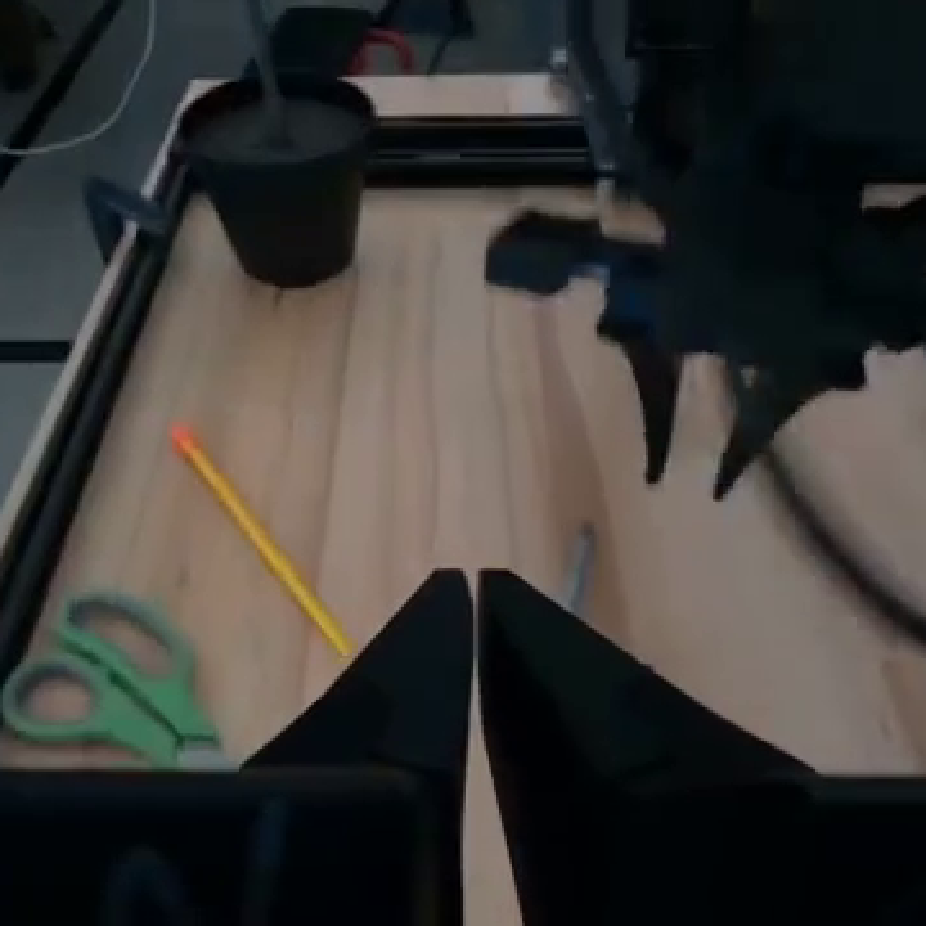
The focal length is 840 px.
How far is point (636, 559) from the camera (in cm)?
40.5
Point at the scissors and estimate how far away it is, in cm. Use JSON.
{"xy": [150, 718], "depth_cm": 34.9}
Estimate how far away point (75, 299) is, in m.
1.930
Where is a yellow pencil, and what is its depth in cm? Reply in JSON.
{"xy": [189, 448], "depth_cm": 45.2}
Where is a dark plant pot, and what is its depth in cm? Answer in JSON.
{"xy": [286, 189], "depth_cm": 48.7}
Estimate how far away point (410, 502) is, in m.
0.432
